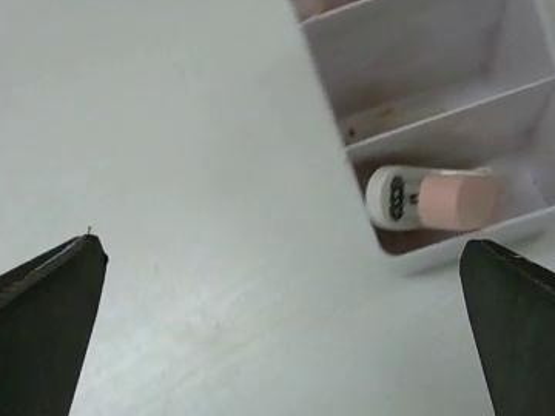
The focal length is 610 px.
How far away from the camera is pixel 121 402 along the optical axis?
34.4 centimetres

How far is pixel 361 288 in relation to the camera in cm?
32.8

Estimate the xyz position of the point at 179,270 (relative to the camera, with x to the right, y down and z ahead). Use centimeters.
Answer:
(-5.6, 3.6, 35.4)

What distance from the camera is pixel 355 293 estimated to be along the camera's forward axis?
32.8 centimetres

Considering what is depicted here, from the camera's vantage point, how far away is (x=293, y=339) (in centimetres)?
33.0

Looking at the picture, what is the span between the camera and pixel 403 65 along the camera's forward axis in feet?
0.94

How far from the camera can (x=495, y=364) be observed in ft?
0.42

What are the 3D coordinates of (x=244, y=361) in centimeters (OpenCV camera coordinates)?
(-1.8, 8.2, 33.3)

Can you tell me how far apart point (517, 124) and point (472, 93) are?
51 mm

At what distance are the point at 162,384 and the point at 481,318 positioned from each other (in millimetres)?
243

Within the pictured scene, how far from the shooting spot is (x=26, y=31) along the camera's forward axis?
1.389ft

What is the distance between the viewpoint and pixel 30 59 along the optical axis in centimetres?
41.6

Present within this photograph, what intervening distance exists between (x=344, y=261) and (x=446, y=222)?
0.06 meters

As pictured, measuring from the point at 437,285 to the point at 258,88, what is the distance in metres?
0.16

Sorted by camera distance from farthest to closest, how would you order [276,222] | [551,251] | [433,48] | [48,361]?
1. [276,222]
2. [551,251]
3. [433,48]
4. [48,361]

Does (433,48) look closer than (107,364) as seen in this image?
Yes

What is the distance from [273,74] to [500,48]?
0.442 ft

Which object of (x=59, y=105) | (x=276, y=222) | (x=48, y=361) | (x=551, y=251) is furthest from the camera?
(x=59, y=105)

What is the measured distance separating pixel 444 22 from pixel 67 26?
0.27 meters

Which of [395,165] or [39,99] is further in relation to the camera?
[39,99]

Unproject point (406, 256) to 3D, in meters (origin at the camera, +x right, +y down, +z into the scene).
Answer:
(0.067, 0.025, 0.317)

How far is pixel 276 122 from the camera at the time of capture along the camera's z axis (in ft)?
1.19

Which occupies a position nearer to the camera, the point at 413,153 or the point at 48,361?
the point at 48,361
